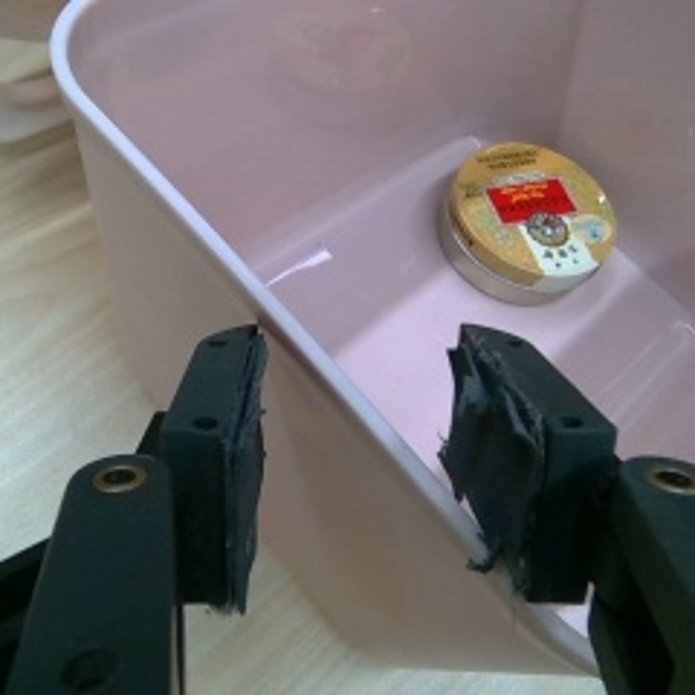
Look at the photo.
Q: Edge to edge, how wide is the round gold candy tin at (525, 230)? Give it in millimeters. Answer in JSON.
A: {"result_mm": 66}
